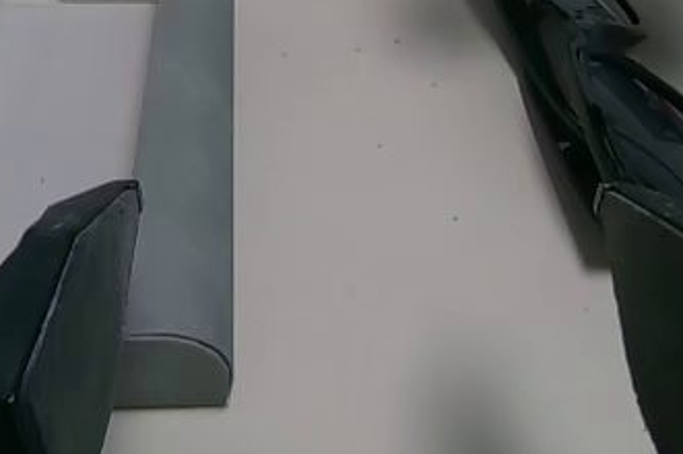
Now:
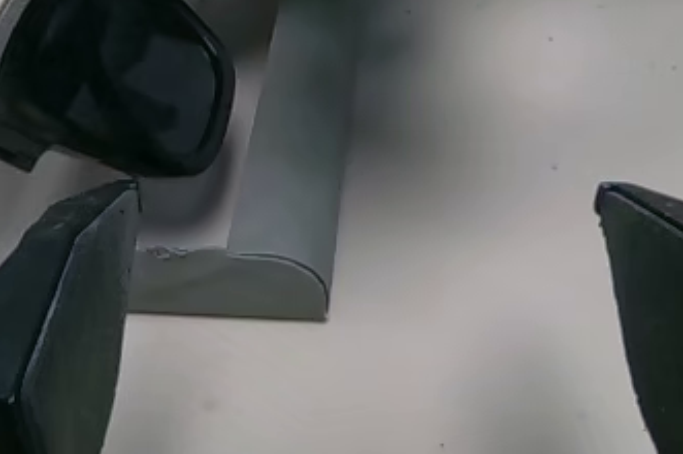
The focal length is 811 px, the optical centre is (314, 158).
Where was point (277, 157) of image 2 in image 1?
[164, 219]
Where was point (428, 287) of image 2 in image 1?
[339, 360]
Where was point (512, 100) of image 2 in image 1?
[404, 149]
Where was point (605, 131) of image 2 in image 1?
[502, 180]
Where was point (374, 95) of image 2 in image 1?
[256, 146]
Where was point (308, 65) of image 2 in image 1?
[189, 112]
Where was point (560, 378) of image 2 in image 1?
out of view
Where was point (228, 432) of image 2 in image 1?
out of view
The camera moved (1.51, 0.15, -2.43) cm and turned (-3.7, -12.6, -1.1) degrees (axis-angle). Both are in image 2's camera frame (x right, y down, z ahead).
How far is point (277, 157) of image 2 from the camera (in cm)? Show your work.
Same point in image 1: (164, 219)
Lens distortion: small
With the camera's turn undone = (164, 219) rotated by (3.7, 12.6, 1.1) degrees = (344, 165)
Disparity in x = 344 - 277 = 67 px
Pixels from centre = 344 - 314 = 30 px
Depth = (focal length * move right - pixels from centre * move ahead) / disparity = (811 * 1.51 - 30 * (-2.43)) / 67 = (1224.61 - (-72.9)) / 67 = 1297.51 / 67 = 19.4 cm
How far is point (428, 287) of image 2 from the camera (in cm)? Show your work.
Same point in image 1: (339, 360)
Lens distortion: small
With the camera's turn undone = (339, 360) rotated by (3.7, 12.6, 1.1) degrees = (517, 313)
Disparity in x = 517 - 428 = 89 px
Pixels from centre = 517 - 314 = 203 px
Depth = (focal length * move right - pixels from centre * move ahead) / disparity = (811 * 1.51 - 203 * (-2.43)) / 89 = (1224.61 - (-493.29)) / 89 = 1717.9 / 89 = 19.3 cm
